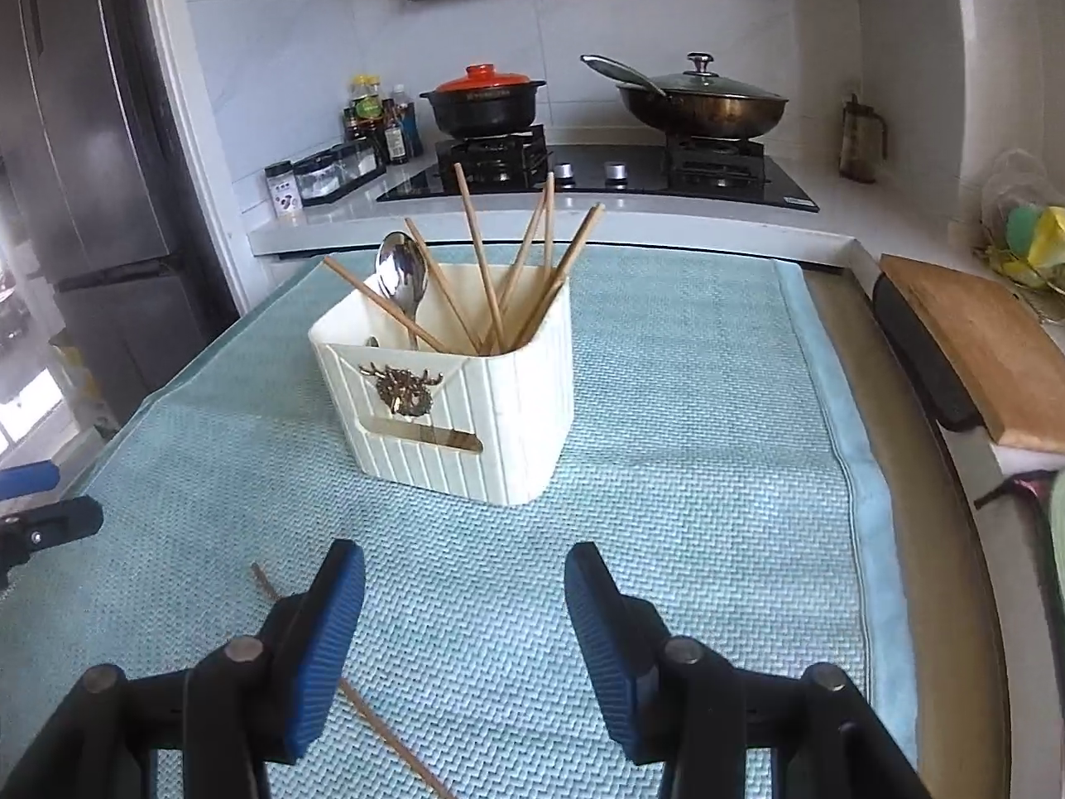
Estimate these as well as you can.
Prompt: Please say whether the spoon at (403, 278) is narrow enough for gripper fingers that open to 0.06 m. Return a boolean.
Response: True

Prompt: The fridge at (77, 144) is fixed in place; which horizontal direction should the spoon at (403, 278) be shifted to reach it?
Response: left

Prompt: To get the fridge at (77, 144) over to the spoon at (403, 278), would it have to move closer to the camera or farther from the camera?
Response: closer

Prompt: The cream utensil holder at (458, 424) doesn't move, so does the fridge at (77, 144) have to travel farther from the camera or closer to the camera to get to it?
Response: closer

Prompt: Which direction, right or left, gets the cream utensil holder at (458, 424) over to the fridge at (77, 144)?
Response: left

